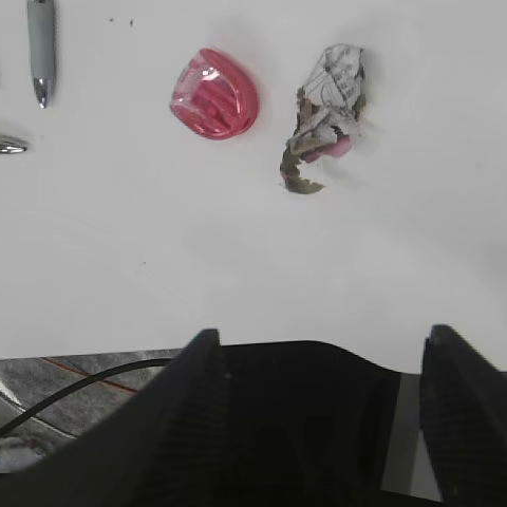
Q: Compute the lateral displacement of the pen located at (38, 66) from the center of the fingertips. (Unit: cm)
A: About 14.6 centimetres left.
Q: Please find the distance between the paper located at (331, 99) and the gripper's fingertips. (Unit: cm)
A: The paper located at (331, 99) is 15.4 centimetres away.
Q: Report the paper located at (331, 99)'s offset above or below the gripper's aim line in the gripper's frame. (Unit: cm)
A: Shift 2.9 centimetres up.
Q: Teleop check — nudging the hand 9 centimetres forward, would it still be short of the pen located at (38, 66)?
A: Yes
